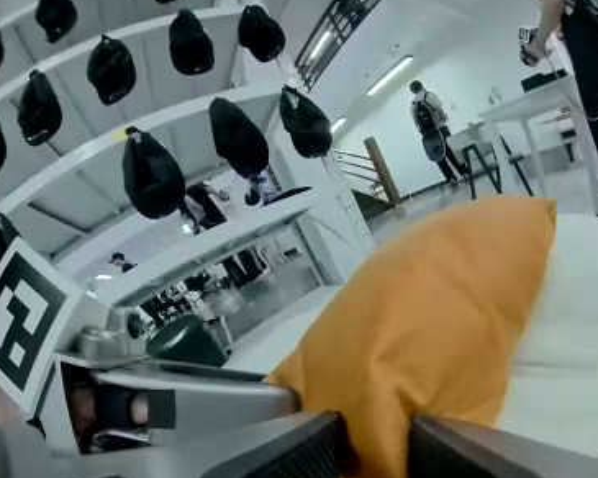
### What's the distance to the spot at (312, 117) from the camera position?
0.854 meters

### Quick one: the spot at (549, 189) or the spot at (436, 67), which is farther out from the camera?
the spot at (436, 67)

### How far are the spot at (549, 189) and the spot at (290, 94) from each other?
2.481 meters

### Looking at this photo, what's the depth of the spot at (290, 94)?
0.875 meters

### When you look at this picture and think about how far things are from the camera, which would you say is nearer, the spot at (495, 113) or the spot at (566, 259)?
the spot at (566, 259)

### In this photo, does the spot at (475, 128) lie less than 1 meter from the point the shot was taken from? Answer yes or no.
no

